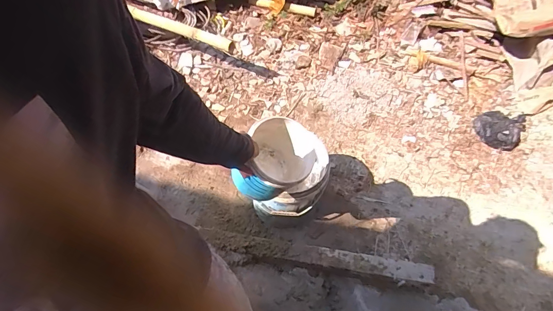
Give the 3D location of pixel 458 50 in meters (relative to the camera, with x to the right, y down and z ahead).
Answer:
(1.064, -0.617, 1.950)

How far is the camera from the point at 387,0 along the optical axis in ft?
6.824

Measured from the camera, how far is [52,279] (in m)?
0.223

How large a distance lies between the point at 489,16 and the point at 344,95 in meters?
1.007

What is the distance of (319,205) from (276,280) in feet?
1.289

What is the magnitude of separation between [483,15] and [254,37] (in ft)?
4.476

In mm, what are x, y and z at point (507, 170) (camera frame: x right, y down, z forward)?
(1118, 74, 1610)

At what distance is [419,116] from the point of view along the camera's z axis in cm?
176.1

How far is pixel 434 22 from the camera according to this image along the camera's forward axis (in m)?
1.990

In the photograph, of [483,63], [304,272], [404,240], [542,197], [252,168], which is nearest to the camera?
[252,168]

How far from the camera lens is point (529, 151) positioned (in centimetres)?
169.4

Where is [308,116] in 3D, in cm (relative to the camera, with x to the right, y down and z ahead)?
(16.6, -20.3, 171.6)

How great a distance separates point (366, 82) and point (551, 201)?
1047mm

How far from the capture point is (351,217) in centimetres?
145.3

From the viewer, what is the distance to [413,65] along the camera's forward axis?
6.353ft

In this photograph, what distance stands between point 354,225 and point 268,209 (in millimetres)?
419

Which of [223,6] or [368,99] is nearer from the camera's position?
[368,99]

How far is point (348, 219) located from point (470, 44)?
4.362 feet

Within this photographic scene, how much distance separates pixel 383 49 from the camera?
2.006 meters

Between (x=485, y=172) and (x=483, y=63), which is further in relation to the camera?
(x=483, y=63)

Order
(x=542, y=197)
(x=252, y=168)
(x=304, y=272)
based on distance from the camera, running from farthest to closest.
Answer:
1. (x=542, y=197)
2. (x=304, y=272)
3. (x=252, y=168)

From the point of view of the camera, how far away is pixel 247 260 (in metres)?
1.256

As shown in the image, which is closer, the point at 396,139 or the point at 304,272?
the point at 304,272
